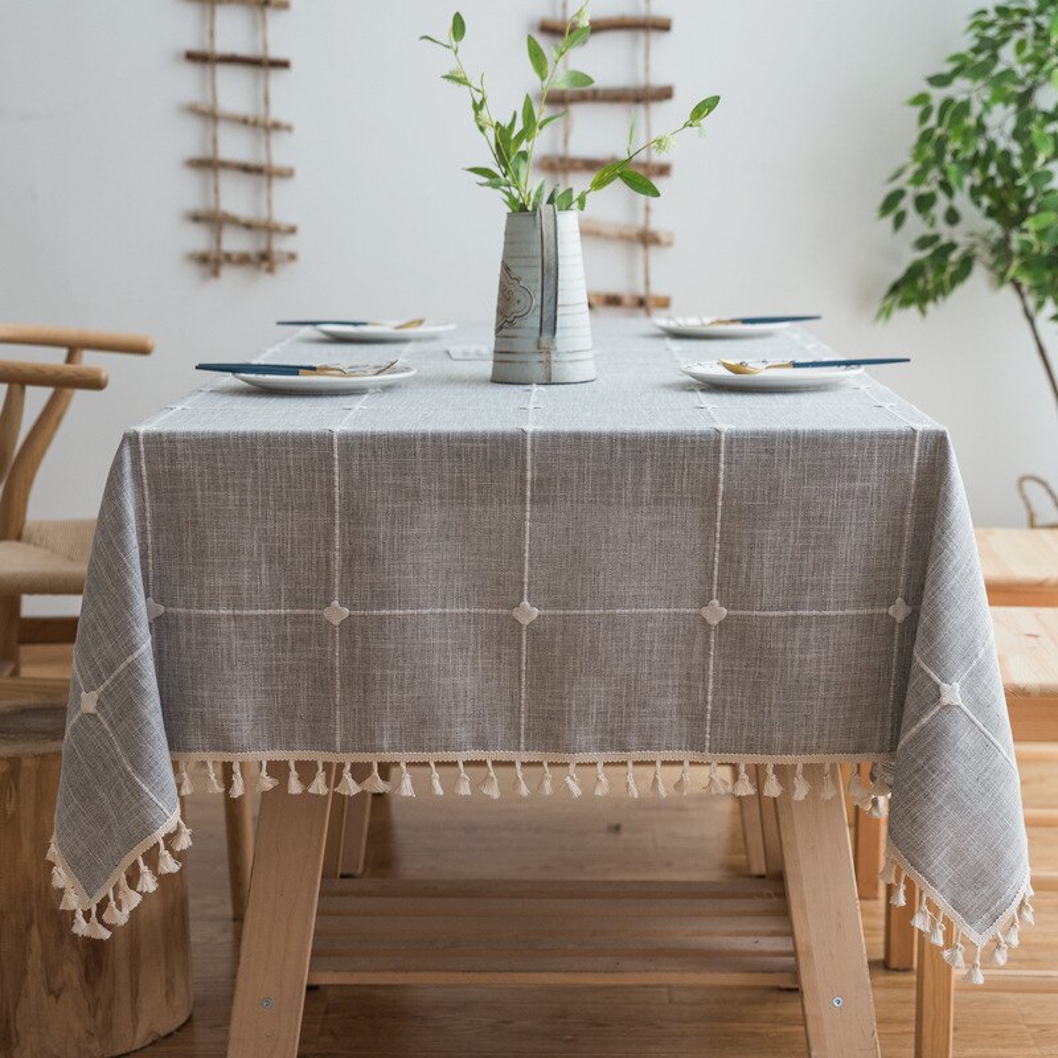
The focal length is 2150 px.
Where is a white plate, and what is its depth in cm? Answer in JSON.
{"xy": [324, 381], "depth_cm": 241.4}
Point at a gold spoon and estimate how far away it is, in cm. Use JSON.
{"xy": [807, 364], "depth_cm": 253.0}
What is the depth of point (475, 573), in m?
2.234
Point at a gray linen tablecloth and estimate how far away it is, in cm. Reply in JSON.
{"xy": [540, 606], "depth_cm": 224.0}
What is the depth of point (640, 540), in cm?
222.3
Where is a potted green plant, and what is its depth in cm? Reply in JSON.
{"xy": [544, 213], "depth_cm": 252.2}
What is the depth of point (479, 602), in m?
2.241
